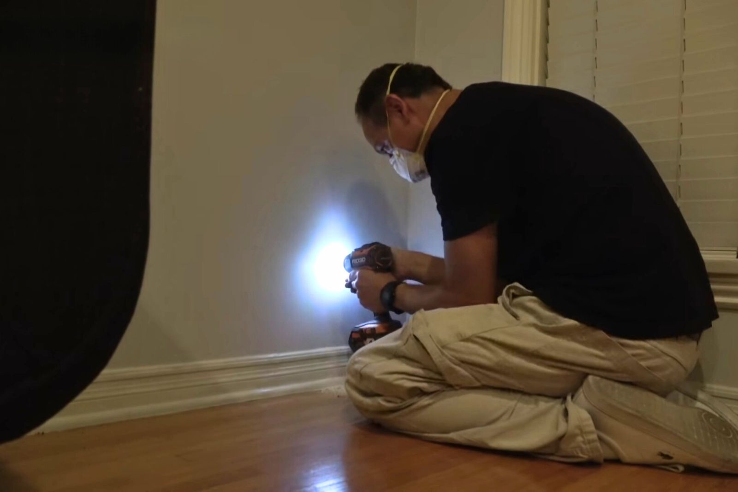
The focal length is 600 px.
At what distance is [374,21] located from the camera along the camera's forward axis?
2.08 metres

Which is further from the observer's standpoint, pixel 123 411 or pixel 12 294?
pixel 123 411

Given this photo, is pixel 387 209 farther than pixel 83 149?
Yes

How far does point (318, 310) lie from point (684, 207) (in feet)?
3.54

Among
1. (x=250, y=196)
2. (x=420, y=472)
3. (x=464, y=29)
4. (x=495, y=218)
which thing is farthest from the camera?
(x=464, y=29)

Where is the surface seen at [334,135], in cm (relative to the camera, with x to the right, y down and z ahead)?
(-11, -35, 193)

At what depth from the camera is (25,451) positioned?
47.1 inches

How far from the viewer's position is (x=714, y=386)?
1517mm

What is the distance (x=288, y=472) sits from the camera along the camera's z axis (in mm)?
1080

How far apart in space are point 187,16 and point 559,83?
112cm

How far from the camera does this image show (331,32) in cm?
193

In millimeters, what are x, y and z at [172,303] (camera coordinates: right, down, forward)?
(-505, 148, 1543)

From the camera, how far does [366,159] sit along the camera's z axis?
80.3 inches

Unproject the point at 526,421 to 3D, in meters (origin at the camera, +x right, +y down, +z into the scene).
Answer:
(0.32, 0.36, 1.23)

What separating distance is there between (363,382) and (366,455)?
0.70 feet

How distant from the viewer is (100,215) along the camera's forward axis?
0.49m

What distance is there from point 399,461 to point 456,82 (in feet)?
4.57

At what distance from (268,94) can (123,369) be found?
0.85 metres

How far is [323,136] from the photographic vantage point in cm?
189

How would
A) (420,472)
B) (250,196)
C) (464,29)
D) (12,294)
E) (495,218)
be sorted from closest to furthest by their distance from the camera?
(12,294) → (420,472) → (495,218) → (250,196) → (464,29)

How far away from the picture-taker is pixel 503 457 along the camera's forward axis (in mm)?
1219

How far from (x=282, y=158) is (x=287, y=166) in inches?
1.1

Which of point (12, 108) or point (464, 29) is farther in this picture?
point (464, 29)
